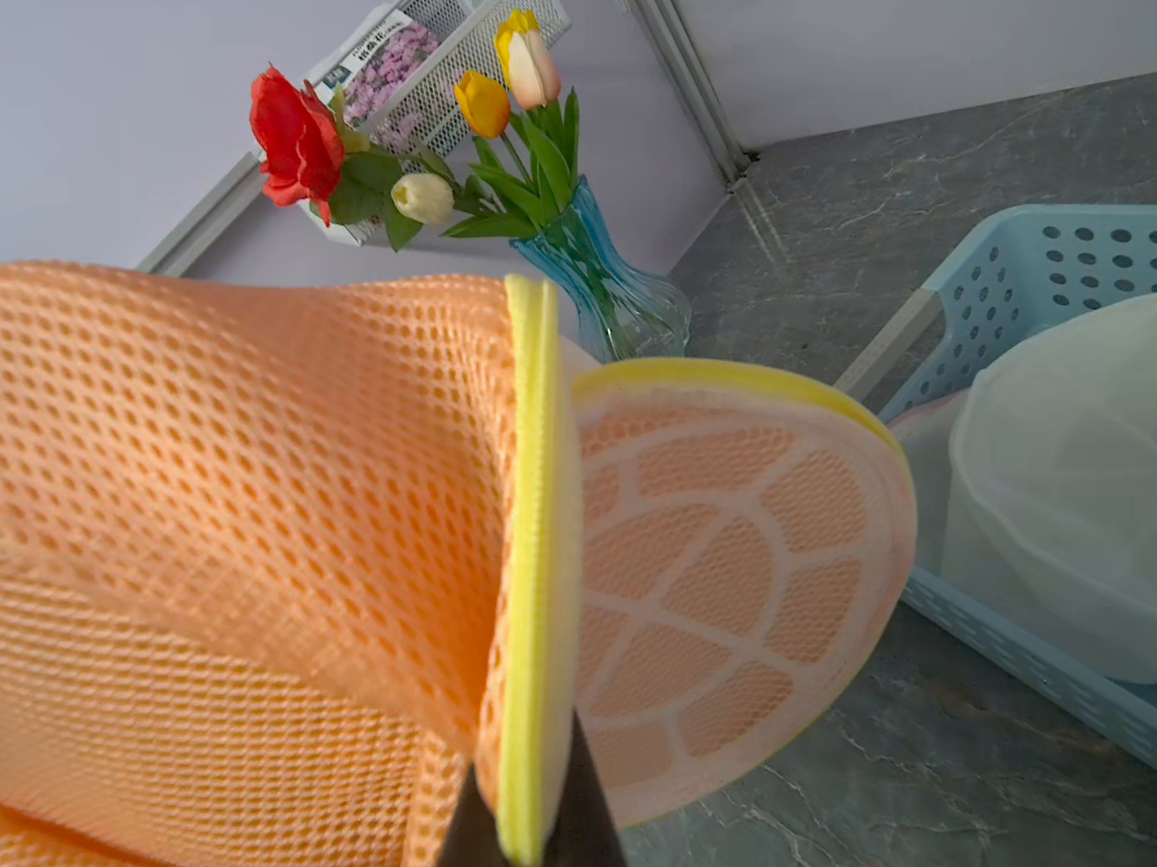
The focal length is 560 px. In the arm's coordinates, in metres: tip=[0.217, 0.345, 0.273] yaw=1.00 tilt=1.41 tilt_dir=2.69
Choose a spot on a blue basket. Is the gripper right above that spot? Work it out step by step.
Blue basket: pixel (1047, 261)
Where the gripper would land: (526, 740)
Gap right in the picture ~ 0.220 m
Gap up in the picture ~ 0.267 m
Picture right, in the arm's axes = (cos(yaw), sin(yaw)) = (cos(1.00), sin(1.00)) = (0.540, 0.841)
Picture up, in the arm's axes = (-sin(yaw), cos(yaw)) = (-0.841, 0.540)
Move = gap right * picture right + gap up * picture up = 0.220 * (0.540, 0.841) + 0.267 * (-0.841, 0.540) = (-0.106, 0.329) m
New position = tip + move = (0.217, 0.345) + (-0.106, 0.329) = (0.111, 0.674) m
Distance to move = sqrt((-0.106)**2 + 0.329**2) = 0.346 m
Lined up (within 0.02 m)? 0.346 >= 0.02, so no
